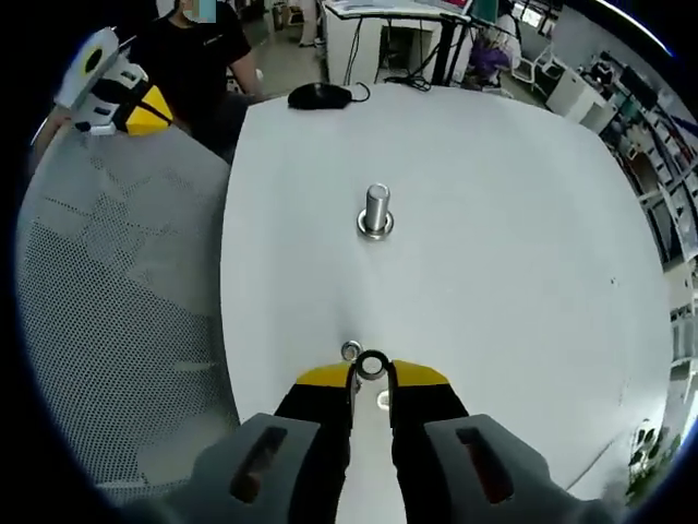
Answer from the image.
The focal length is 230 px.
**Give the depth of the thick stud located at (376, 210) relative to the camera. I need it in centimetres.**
19.1 centimetres

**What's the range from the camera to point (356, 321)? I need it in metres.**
0.208 metres

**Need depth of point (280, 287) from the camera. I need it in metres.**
0.216 metres

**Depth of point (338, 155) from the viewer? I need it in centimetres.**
27.8 centimetres

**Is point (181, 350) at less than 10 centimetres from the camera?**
no

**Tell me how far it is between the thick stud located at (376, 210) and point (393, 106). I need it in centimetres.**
26.2 centimetres

